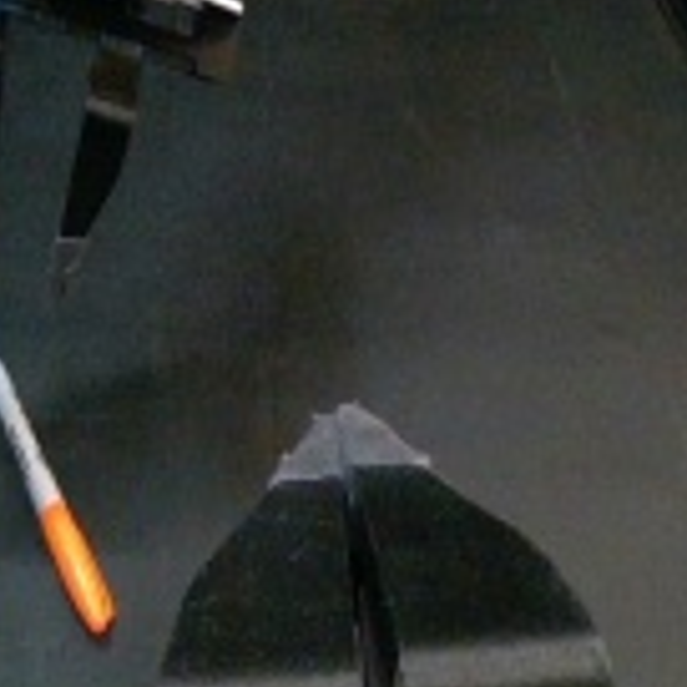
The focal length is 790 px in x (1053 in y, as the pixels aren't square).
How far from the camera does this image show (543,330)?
17.39 inches

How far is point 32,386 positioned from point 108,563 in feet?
0.307

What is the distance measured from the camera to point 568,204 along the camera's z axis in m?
0.501

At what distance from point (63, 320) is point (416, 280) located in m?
0.198

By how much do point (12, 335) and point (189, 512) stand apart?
133 millimetres

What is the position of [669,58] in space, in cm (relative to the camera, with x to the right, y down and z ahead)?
(24.6, -16.2, 60.1)

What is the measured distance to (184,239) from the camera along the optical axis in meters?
0.466

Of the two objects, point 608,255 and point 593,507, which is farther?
point 608,255

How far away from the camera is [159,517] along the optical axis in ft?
1.198

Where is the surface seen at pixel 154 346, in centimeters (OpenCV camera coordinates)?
(-10.2, 0.1, 42.1)

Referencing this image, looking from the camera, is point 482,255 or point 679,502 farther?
point 482,255

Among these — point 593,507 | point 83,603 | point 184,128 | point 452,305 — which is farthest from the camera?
point 184,128

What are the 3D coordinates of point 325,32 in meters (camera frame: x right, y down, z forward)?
(-0.014, -0.175, 0.593)

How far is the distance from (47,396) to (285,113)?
0.225m

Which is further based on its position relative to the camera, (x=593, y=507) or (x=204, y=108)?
(x=204, y=108)

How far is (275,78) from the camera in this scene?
55.8cm

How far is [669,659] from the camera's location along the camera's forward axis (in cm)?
34.4

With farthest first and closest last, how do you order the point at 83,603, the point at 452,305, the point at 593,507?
the point at 452,305 → the point at 593,507 → the point at 83,603

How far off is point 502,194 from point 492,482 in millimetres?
170

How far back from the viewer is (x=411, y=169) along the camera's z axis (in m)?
0.511

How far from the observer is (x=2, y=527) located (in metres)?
0.357

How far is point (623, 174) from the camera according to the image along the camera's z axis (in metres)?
0.521
